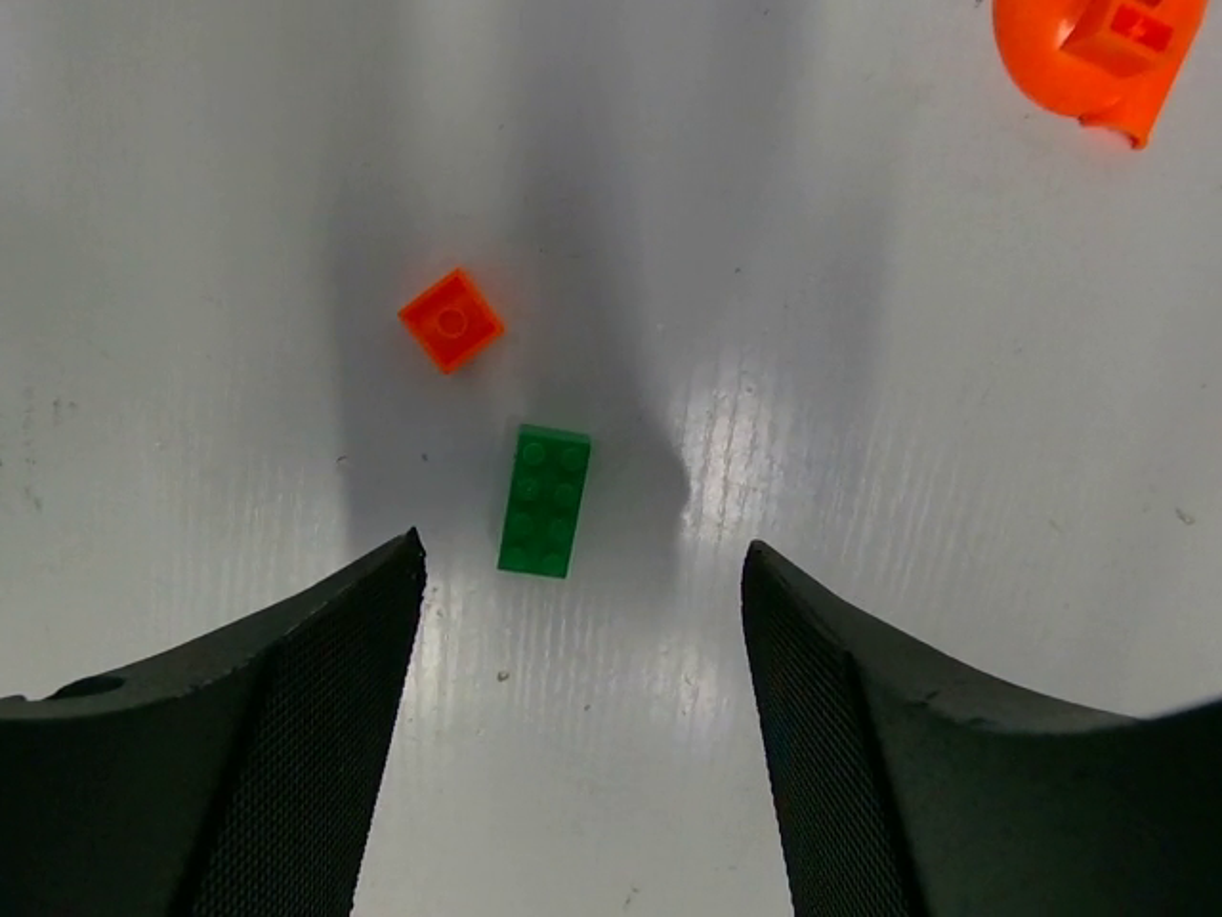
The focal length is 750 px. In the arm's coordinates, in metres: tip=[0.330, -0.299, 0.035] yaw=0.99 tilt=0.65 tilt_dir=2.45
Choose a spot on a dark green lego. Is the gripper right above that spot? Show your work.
Dark green lego: pixel (545, 497)
Going straight down, the gripper lands at: (575, 525)
Error right in the image ≈ -0.007 m
Error up in the image ≈ 0.006 m
Image right, in the arm's axes = (cos(yaw), sin(yaw)) = (cos(0.99), sin(0.99)) = (0.549, 0.836)
Image up, in the arm's axes = (-sin(yaw), cos(yaw)) = (-0.836, 0.549)
Move = error right × image right + error up × image up = -0.007 × (0.549, 0.836) + 0.006 × (-0.836, 0.549) = (-0.009, -0.003) m
Target = tip + move = (0.330, -0.299) + (-0.009, -0.003) = (0.321, -0.302) m
Length of the move = √((-0.009)² + (-0.003)²) = 0.009 m
Lined up (within 0.02 m)? 0.009 < 0.02, so yes
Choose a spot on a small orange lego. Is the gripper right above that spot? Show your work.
Small orange lego: pixel (453, 318)
Going straight down, the gripper lands at: (575, 525)
Error right in the image ≈ -0.026 m
Error up in the image ≈ 0.045 m
Image right, in the arm's axes = (cos(yaw), sin(yaw)) = (cos(0.99), sin(0.99)) = (0.549, 0.836)
Image up, in the arm's axes = (-sin(yaw), cos(yaw)) = (-0.836, 0.549)
Move = error right × image right + error up × image up = -0.026 × (0.549, 0.836) + 0.045 × (-0.836, 0.549) = (-0.052, 0.003) m
Target = tip + move = (0.330, -0.299) + (-0.052, 0.003) = (0.278, -0.296) m
Length of the move = √((-0.052)² + 0.003²) = 0.052 m
Lined up (within 0.02 m)? 0.052 ≥ 0.02, so no
